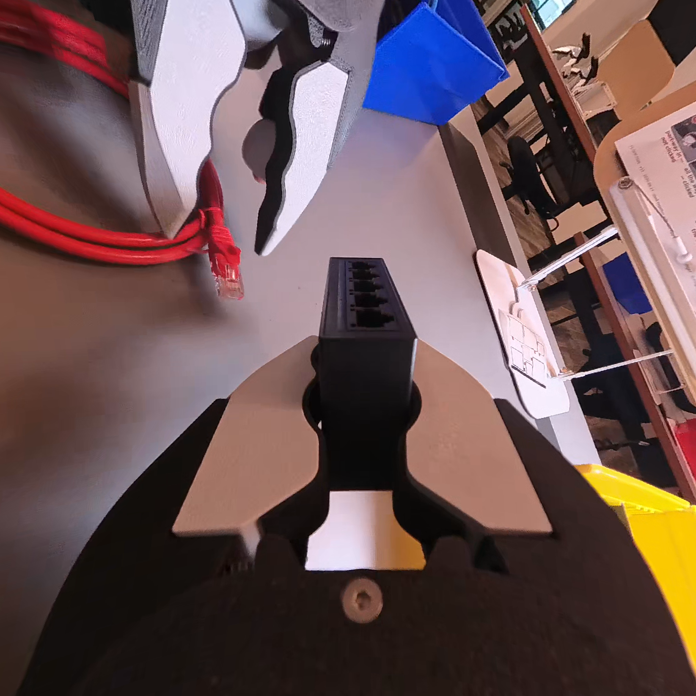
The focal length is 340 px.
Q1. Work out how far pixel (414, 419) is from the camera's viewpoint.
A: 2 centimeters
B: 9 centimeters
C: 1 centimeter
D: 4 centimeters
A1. B

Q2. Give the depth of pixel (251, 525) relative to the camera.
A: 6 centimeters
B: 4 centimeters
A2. A

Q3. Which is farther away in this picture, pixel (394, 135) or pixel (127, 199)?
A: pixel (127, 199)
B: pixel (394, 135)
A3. B

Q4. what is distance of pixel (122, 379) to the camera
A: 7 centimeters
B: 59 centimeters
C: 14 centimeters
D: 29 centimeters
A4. C

